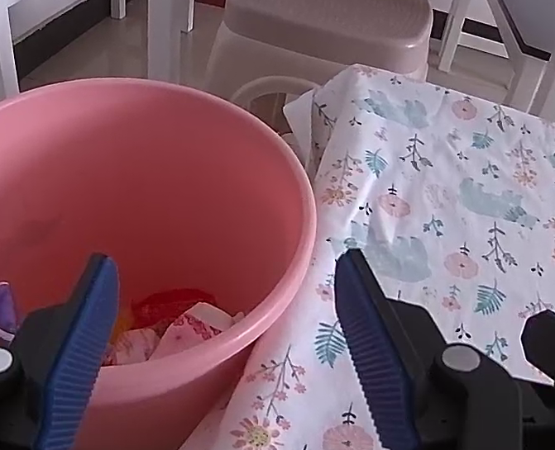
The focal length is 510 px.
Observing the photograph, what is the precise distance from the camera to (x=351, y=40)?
1.879 ft

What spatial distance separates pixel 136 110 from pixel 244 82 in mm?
335

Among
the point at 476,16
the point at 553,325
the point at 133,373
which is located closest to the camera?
the point at 553,325

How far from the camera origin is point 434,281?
0.293m

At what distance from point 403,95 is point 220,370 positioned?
299mm

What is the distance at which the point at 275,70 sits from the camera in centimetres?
61.7

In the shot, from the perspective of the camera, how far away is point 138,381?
18.7cm

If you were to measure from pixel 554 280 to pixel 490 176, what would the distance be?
104 mm

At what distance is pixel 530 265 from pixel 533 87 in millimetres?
515

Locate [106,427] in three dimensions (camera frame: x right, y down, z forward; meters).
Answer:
(-0.086, 0.110, 0.245)

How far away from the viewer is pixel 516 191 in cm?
36.5

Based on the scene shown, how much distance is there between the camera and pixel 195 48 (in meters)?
1.488

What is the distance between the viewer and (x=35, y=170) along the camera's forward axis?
12.97 inches

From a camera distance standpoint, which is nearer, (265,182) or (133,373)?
(133,373)

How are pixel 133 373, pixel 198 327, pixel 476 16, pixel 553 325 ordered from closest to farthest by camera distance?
pixel 553 325
pixel 133 373
pixel 198 327
pixel 476 16

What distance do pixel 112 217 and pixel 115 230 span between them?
0.015 m

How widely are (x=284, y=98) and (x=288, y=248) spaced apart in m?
0.392

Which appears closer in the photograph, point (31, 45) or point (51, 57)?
point (31, 45)

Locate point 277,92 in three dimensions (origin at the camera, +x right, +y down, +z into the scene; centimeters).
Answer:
(0.1, -16.8, 63.5)

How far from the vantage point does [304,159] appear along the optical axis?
0.461 m

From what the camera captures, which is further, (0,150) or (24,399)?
(0,150)

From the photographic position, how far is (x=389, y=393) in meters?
0.086

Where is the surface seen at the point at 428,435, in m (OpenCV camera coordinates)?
(0.024, 0.033, 0.072)
